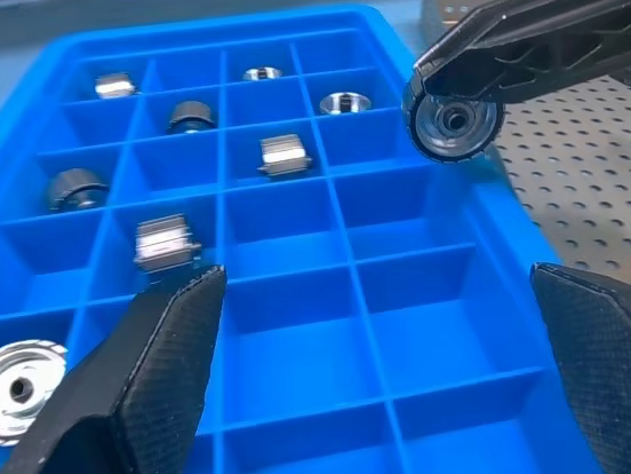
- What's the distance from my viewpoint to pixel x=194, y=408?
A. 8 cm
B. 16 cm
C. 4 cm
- A. 8 cm
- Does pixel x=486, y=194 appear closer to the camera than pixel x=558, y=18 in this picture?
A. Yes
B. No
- B. No
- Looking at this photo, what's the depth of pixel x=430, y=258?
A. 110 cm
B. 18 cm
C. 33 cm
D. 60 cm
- B. 18 cm
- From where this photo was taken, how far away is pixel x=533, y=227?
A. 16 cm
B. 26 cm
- A. 16 cm
